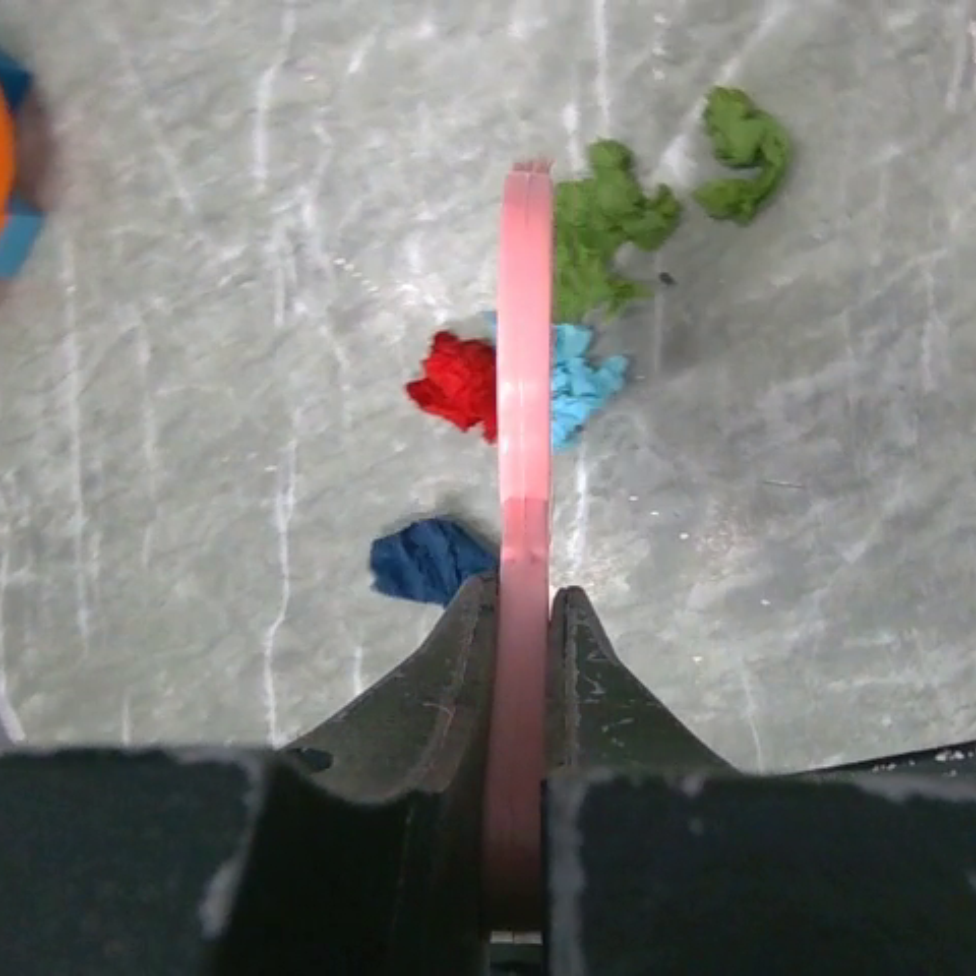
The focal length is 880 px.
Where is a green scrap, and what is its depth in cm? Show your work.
Location: (749, 137)
Opposite edges: (737, 222), (750, 98)
Span in the image = sqrt((750 - 737)**2 + (222 - 98)**2) = 125 px
Physical span ~ 4.4 cm
Distance from the camera = focal length * physical span / span in the image = 880 * 4.4 / 125 = 31.0 cm
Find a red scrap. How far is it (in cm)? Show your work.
Location: (450, 395)
Opposite edges: (448, 418), (486, 341)
Span in the image = sqrt((486 - 448)**2 + (418 - 341)**2) = 86 px
Physical span ~ 3.4 cm
Distance from the camera = focal length * physical span / span in the image = 880 * 3.4 / 86 = 34.8 cm
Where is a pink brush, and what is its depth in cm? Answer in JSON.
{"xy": [527, 192], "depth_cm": 16.3}
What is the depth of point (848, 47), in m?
0.317
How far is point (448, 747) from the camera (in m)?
0.080
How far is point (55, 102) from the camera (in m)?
0.367
